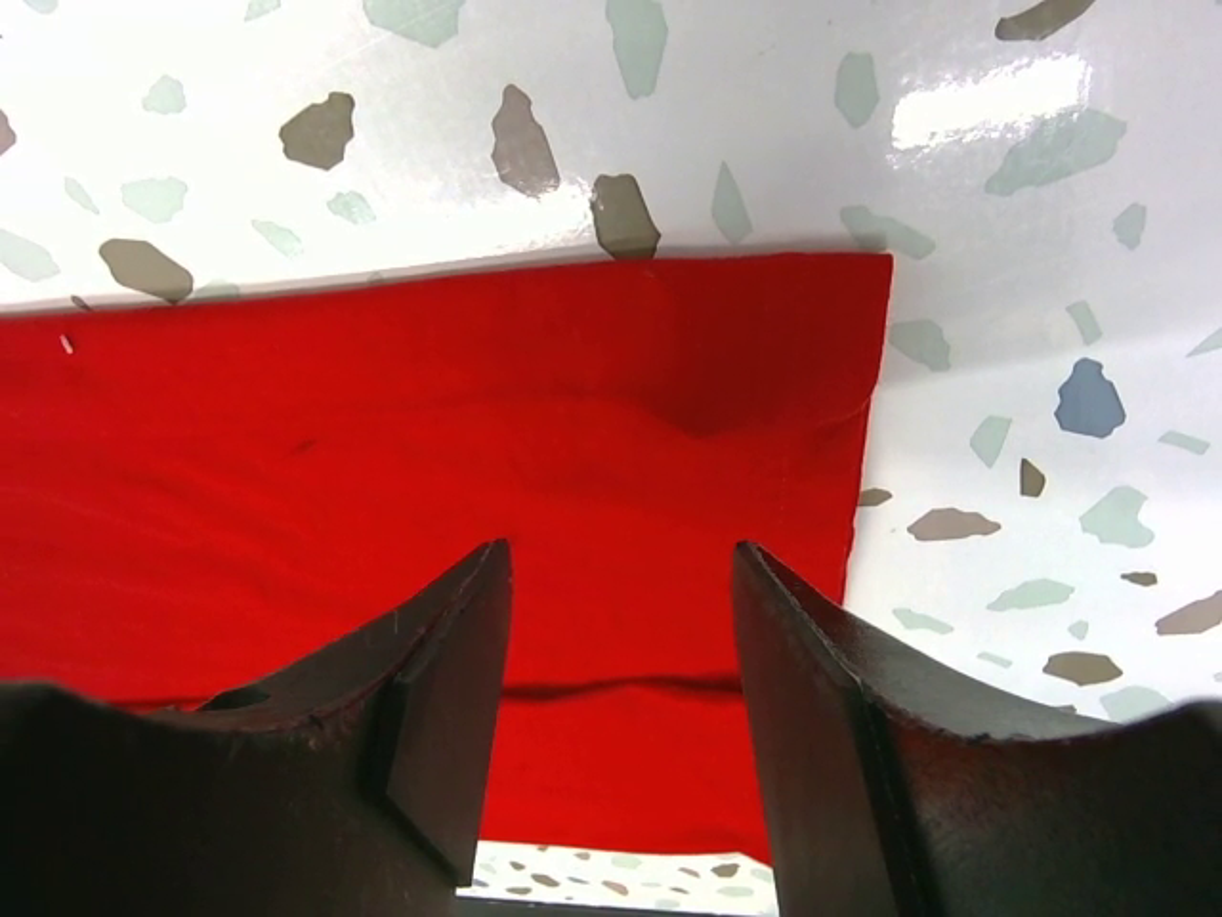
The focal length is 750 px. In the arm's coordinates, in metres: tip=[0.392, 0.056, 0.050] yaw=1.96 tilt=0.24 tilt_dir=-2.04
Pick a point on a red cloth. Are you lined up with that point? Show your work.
Red cloth: pixel (235, 478)
Spot straight below the gripper: (646, 442)
Error right in the image ~ -0.116 m
Error up in the image ~ -0.027 m
Image right, in the arm's axes = (cos(yaw), sin(yaw)) = (cos(1.96), sin(1.96)) = (-0.379, 0.925)
Image up, in the arm's axes = (-sin(yaw), cos(yaw)) = (-0.925, -0.379)
Move = error right * image right + error up * image up = -0.116 * (-0.379, 0.925) + (-0.027) * (-0.925, -0.379) = (0.069, -0.097) m
New position = tip + move = (0.392, 0.056) + (0.069, -0.097) = (0.461, -0.041) m
Length of the move = sqrt(0.069**2 + (-0.097)**2) = 0.119 m
Lined up (within 0.02 m)? 0.119 >= 0.02, so no
